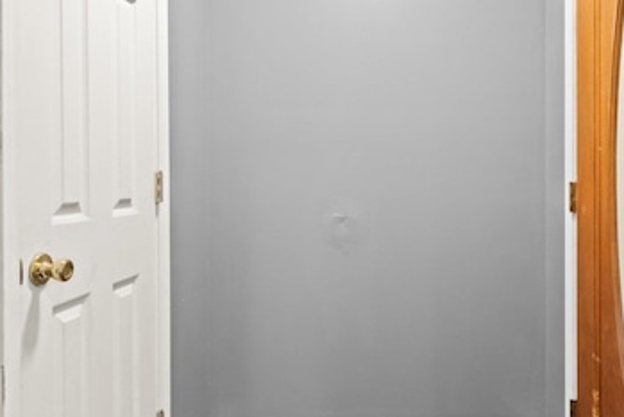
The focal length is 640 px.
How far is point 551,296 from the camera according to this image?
243cm

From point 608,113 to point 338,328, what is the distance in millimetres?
1368

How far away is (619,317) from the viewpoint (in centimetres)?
173

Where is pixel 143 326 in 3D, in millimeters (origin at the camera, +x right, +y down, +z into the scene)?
(-492, 349, 2009)

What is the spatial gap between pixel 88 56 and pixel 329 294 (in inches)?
54.4

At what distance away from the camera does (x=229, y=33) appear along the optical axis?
2.64 m

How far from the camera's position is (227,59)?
2.64 m

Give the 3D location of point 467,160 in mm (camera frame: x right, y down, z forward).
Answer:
(633, -195, 2554)

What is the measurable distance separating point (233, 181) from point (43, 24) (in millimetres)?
1306

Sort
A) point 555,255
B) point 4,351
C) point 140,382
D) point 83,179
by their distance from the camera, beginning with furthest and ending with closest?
1. point 555,255
2. point 140,382
3. point 83,179
4. point 4,351

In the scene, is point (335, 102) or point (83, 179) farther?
point (335, 102)

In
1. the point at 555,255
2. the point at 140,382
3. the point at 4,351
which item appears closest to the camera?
the point at 4,351

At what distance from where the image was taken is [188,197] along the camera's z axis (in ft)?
7.84

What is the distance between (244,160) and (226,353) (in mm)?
784

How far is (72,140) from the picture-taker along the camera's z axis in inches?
60.9

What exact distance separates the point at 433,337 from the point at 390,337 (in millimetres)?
174

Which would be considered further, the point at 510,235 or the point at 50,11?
the point at 510,235

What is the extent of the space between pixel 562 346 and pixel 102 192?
64.9 inches

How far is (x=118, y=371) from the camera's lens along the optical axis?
6.02 ft

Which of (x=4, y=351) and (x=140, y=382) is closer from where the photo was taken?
(x=4, y=351)

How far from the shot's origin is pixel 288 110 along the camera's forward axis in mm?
2627

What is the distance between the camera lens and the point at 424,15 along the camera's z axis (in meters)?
2.55

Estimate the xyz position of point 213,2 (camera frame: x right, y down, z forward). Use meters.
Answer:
(-0.39, -0.83, 2.64)
